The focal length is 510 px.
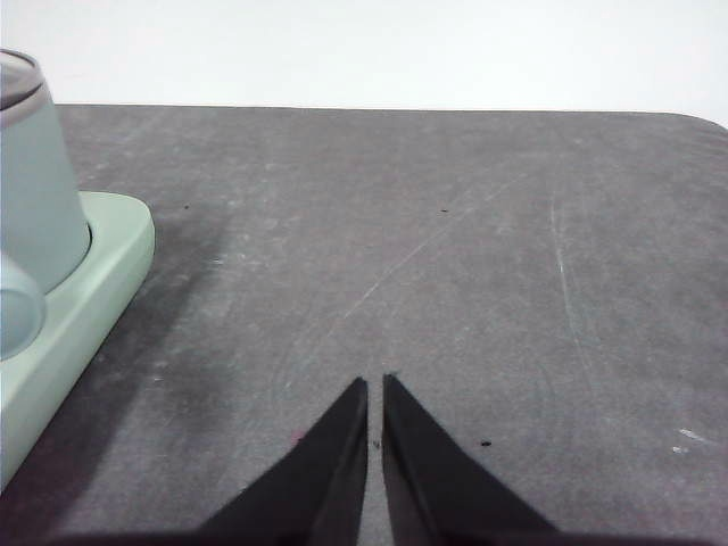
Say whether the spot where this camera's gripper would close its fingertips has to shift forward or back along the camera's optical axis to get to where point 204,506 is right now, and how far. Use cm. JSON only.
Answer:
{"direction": "forward", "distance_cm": 9.6}

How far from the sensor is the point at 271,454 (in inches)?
9.48

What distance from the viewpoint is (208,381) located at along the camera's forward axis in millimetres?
278

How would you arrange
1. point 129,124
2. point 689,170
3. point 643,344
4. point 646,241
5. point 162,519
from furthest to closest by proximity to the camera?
point 129,124, point 689,170, point 646,241, point 643,344, point 162,519

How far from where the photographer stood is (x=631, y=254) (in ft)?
1.286

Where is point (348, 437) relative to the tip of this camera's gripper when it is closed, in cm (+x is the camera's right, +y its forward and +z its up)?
(-0.5, -3.2, 0.0)

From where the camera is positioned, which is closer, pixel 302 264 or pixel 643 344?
pixel 643 344

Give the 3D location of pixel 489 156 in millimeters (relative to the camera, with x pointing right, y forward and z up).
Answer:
(125, 551, 124)

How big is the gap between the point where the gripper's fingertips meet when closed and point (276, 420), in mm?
149

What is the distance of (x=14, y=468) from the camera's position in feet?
0.662

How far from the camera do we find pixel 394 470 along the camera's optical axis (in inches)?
4.00

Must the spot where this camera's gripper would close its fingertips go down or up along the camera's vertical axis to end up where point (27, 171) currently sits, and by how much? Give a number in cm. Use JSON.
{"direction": "up", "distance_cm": 7.4}

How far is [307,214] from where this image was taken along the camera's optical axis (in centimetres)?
43.7

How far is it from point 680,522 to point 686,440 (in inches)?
1.88

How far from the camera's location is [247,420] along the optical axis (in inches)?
10.10

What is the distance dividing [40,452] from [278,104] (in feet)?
1.756

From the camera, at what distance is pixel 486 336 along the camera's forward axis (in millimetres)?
312

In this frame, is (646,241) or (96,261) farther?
(646,241)

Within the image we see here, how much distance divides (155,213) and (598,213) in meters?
0.379

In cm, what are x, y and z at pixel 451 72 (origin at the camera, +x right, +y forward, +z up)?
(9.8, 65.1, 25.2)

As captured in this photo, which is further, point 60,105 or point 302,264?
point 60,105

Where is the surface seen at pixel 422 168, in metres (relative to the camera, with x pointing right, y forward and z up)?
(0.050, 0.521, 0.104)

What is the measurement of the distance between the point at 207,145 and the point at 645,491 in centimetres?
51.0

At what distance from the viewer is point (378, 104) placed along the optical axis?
0.673m

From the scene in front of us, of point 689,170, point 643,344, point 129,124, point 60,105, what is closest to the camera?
point 643,344

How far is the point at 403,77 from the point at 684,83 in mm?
356

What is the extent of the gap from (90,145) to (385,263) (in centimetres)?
38.3
